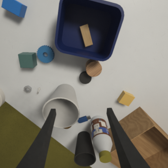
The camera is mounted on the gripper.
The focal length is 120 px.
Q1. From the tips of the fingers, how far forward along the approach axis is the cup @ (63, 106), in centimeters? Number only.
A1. 14.6

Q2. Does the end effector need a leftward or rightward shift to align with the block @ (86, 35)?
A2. right

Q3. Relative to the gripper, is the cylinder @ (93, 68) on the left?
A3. Nope.

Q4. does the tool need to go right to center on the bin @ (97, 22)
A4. Yep.

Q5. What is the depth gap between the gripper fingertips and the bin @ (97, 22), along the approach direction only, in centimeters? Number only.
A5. 17.7

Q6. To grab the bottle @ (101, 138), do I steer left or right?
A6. right

